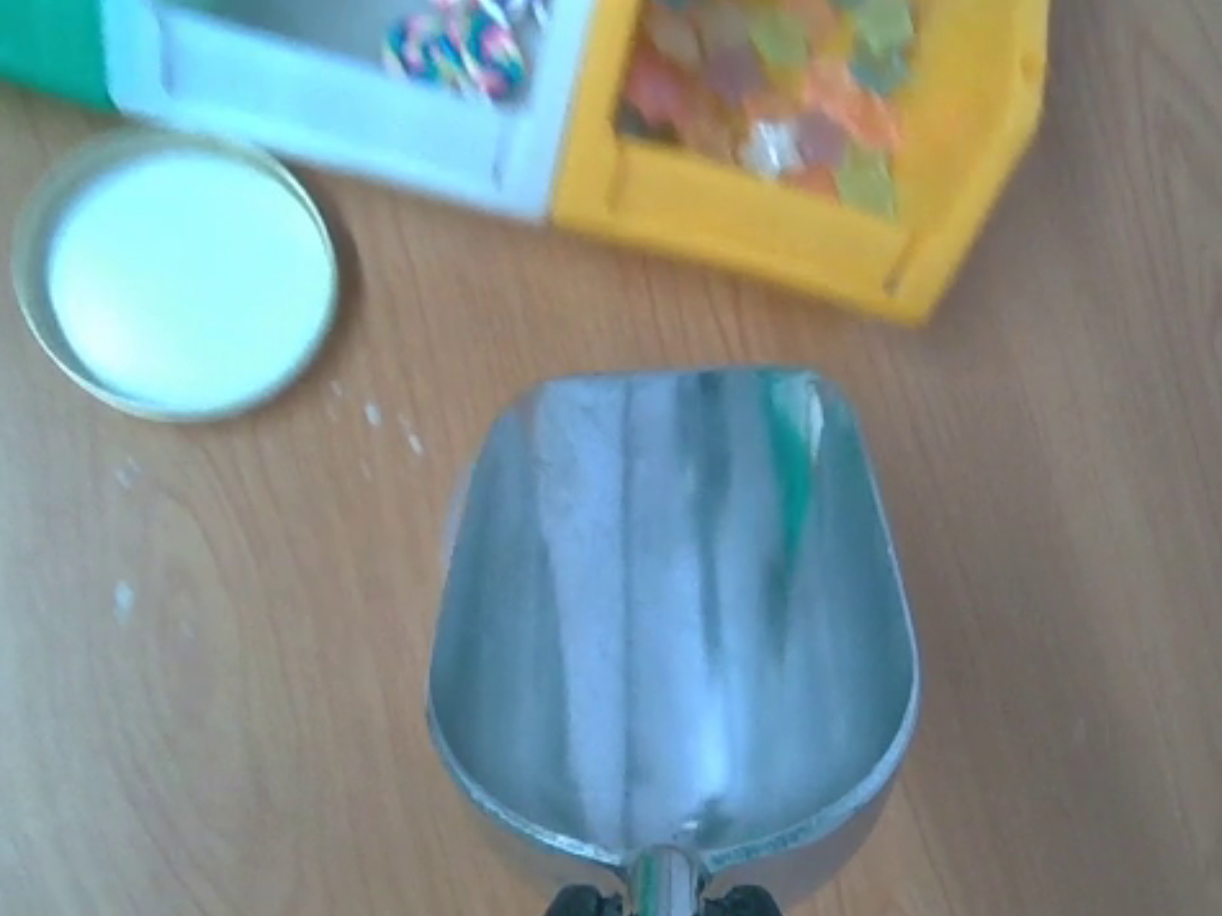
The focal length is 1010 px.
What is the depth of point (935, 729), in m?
0.33
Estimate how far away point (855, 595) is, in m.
0.13
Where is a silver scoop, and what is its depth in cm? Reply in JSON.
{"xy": [675, 675], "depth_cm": 12.4}
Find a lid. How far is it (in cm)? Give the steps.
Pixel: (178, 284)
Edges: (14, 275), (335, 275)
Span in pixels = 335 − 14 = 321 px
Real span ≈ 8.8 cm
Depth = focal length × real span / span in pixels = 1010 × 8.8 / 321 = 27.7 cm
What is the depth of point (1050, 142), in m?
0.36
